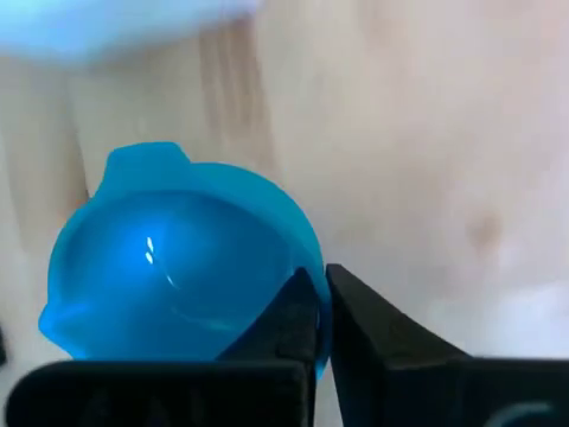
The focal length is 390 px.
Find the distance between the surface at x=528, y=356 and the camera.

Approximately 0.142m

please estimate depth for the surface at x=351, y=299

Approximately 0.081m

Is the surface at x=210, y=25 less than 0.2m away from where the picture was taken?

Yep

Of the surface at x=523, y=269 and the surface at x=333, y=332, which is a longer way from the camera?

The surface at x=523, y=269

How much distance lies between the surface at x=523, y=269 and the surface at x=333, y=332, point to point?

Approximately 0.095m

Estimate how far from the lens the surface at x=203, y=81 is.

Approximately 0.167m

